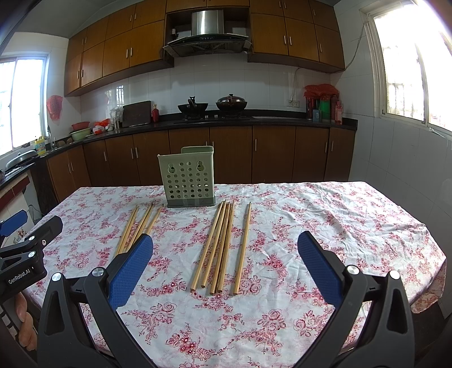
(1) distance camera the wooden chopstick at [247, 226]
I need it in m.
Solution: Its depth is about 0.348 m.
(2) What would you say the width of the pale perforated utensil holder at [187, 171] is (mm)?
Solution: 125 mm or so.
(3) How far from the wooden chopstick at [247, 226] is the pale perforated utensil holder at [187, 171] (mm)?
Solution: It's about 183 mm.
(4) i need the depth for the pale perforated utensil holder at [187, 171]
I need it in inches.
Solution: I'd estimate 15.7 in.
